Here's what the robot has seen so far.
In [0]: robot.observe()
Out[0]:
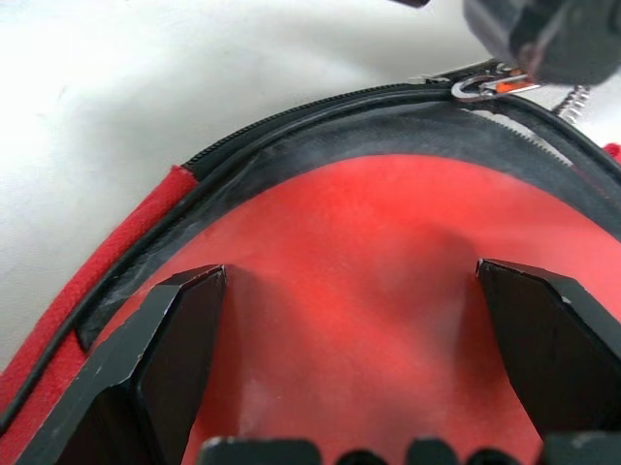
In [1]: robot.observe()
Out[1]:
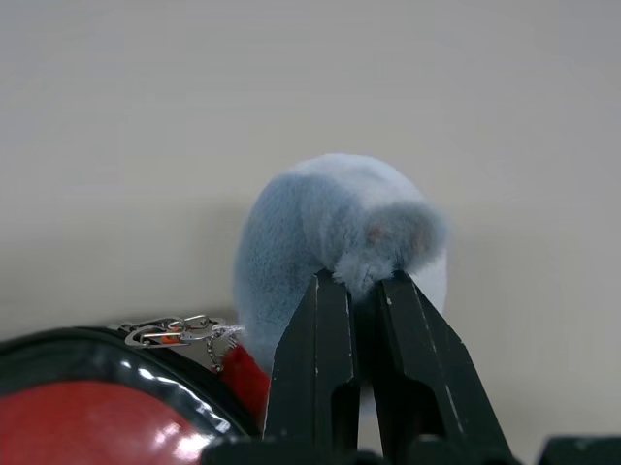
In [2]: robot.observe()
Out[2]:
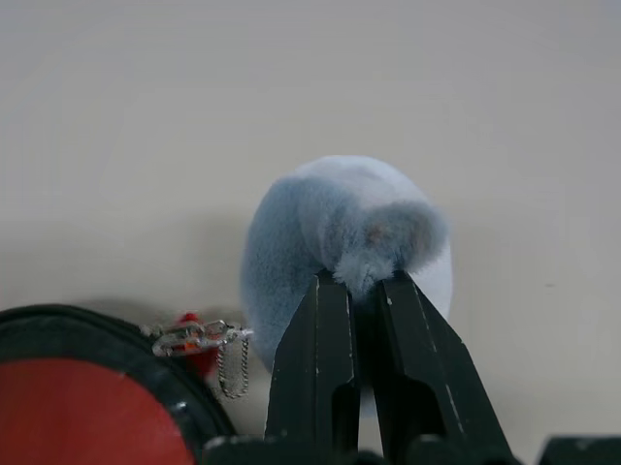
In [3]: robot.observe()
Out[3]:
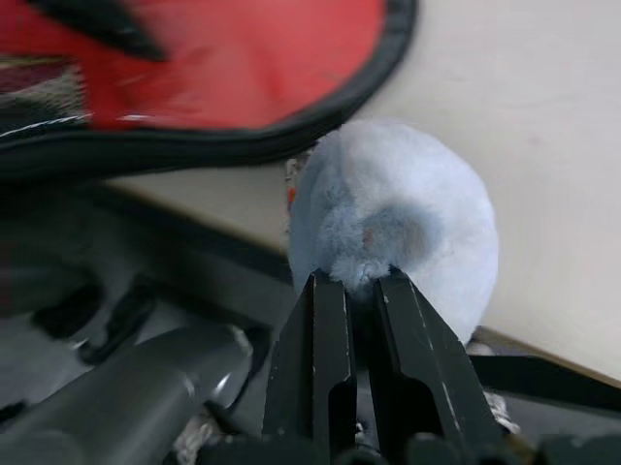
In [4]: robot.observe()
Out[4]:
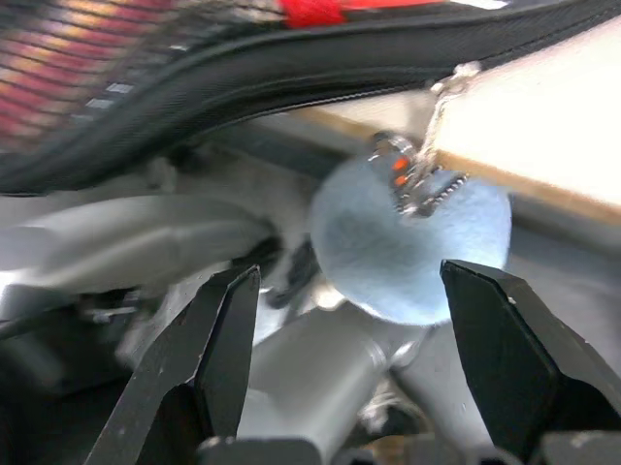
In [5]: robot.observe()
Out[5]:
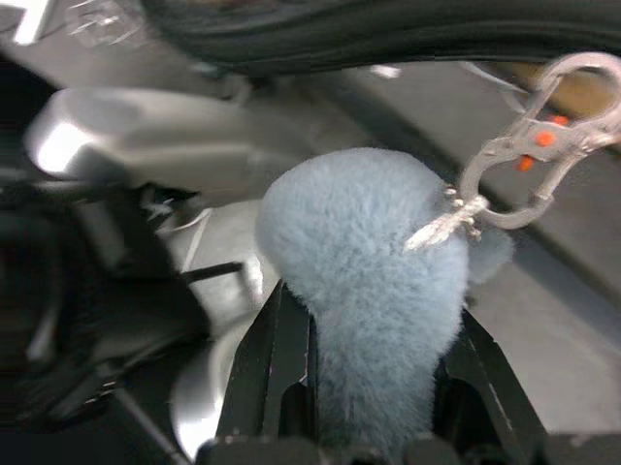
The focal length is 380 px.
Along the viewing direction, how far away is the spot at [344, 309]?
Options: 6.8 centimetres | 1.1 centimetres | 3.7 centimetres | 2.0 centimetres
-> 6.8 centimetres
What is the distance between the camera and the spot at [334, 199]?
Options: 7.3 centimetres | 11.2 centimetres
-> 7.3 centimetres
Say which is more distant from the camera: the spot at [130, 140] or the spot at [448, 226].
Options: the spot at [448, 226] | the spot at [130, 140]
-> the spot at [130, 140]
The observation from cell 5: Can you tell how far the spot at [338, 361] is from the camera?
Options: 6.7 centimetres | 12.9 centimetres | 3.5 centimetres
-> 6.7 centimetres
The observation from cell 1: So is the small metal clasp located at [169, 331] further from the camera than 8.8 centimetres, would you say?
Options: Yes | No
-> Yes
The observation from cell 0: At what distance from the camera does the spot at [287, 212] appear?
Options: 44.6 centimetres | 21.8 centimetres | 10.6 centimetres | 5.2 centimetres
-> 10.6 centimetres
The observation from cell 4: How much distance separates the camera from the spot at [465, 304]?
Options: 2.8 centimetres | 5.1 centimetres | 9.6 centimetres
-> 9.6 centimetres
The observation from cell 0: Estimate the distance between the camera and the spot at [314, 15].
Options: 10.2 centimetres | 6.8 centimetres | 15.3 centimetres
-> 15.3 centimetres
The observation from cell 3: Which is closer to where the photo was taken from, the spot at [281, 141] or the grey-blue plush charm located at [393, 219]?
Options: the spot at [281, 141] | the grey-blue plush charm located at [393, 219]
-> the grey-blue plush charm located at [393, 219]
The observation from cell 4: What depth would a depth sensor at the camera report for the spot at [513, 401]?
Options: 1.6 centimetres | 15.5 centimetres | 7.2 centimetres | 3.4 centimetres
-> 7.2 centimetres
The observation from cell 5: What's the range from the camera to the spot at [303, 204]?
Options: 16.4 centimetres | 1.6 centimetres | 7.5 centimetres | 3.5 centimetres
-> 7.5 centimetres
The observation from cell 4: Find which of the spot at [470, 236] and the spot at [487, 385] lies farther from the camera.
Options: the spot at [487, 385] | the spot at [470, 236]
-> the spot at [470, 236]
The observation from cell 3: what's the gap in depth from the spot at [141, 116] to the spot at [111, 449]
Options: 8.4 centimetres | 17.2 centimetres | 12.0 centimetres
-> 8.4 centimetres
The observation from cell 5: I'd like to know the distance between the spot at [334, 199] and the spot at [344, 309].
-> 2.1 centimetres.
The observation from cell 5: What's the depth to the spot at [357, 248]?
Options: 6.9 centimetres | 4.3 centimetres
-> 6.9 centimetres
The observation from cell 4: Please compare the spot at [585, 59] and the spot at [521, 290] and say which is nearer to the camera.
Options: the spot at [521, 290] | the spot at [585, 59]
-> the spot at [521, 290]
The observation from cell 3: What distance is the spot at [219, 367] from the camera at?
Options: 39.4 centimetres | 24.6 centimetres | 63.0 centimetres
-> 39.4 centimetres
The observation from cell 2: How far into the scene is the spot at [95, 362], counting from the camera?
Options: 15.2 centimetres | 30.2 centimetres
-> 15.2 centimetres
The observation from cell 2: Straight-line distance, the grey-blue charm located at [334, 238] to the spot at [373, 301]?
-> 1.6 centimetres.
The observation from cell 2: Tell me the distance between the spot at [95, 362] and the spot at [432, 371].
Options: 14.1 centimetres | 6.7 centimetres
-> 14.1 centimetres
